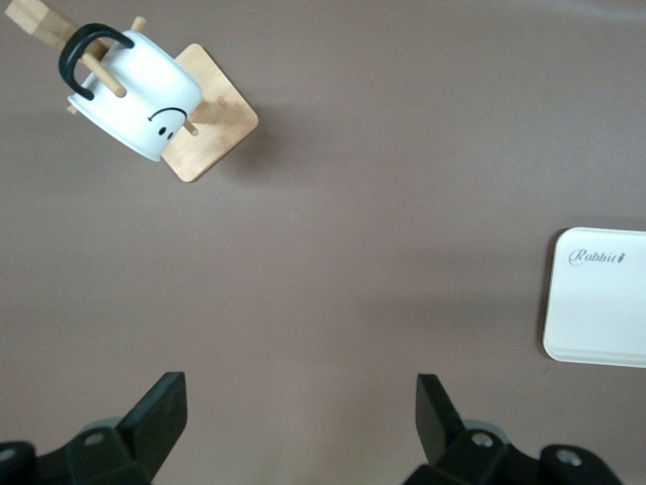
In the pointing direction, the distance still to close between the jaws and the black loop handle seen at <88, 32> is 16.5 cm.
Right now, the mug seen at <144, 118> is 30.8 cm from the gripper tips.
Centering the tool tip on the black loop handle seen at <88, 32> calls for a sideways translation of 18.0 cm left.
Seen from the hand camera, aiming at the black loop handle seen at <88, 32> calls for a shift up.
